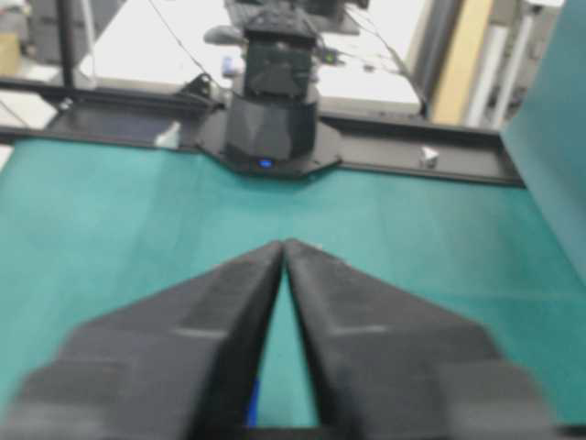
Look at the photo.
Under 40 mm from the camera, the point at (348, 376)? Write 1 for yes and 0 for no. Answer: 0
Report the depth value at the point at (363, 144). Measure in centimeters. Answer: The point at (363, 144) sits about 80.1 cm away.
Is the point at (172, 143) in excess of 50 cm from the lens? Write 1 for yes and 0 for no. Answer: 1
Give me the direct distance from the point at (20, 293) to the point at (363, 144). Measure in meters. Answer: I'd say 0.475 m.
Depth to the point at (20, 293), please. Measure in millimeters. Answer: Roughly 499 mm.
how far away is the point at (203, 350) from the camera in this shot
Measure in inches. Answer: The camera is 3.2 in from the point at (203, 350).
